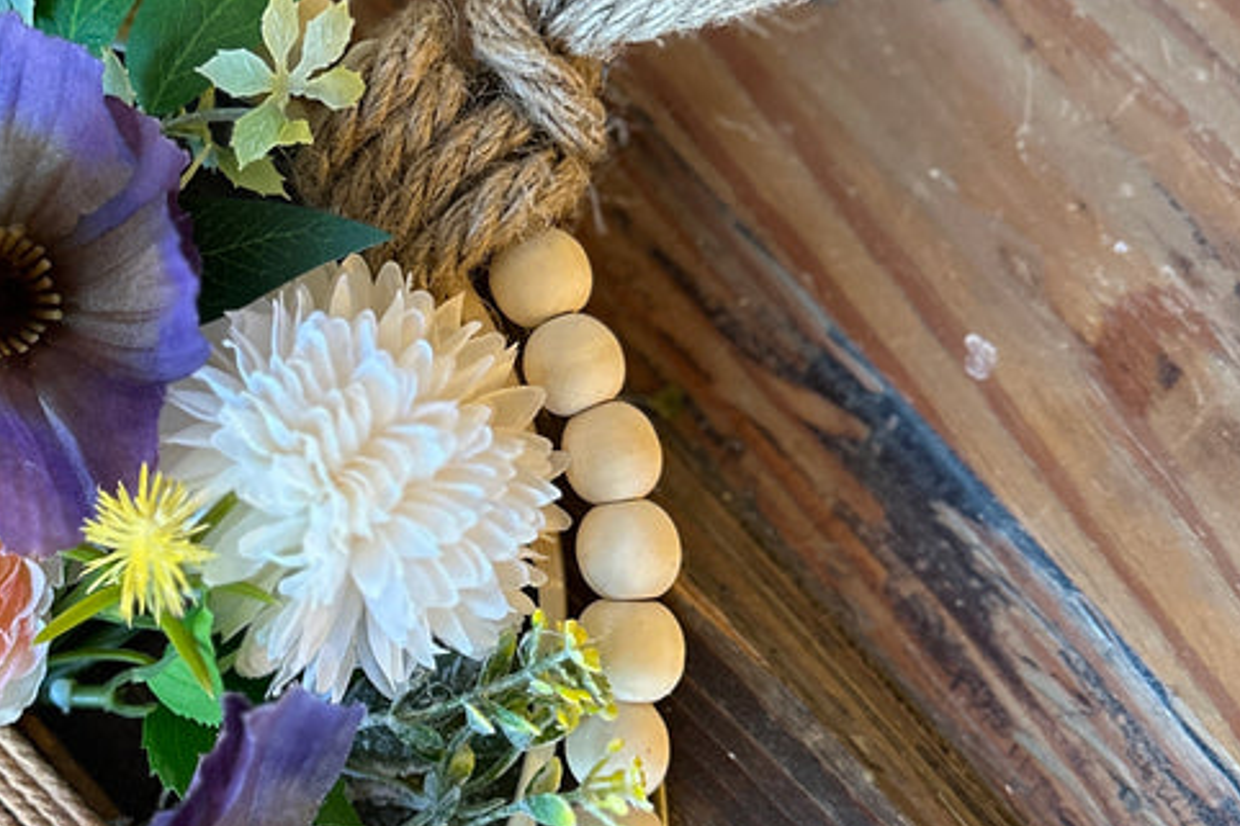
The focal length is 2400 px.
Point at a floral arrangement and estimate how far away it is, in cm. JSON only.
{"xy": [78, 405], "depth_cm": 38.8}
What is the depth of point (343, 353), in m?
0.397
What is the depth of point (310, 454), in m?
0.388
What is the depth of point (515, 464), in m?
0.399
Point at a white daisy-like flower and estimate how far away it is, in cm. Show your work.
Position in the image: (361, 479)
Endpoints: (320, 274), (402, 685)
Apparent span = √((402 − 320)² + (685 − 274)²) = 419 px
Actual span ≈ 6.9 cm
Depth = focal length × actual span ÷ apparent span = 2400 × 6.9 ÷ 419 = 39.5 cm
